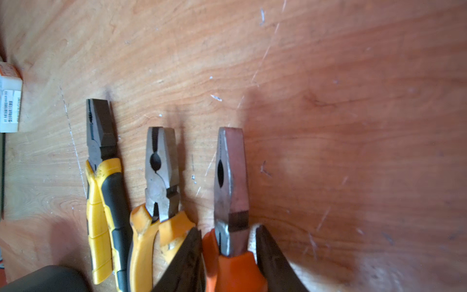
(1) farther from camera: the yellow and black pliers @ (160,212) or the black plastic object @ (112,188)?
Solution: The black plastic object.
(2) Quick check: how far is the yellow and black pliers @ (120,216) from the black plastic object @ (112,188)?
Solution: Approximately 1.0 inches.
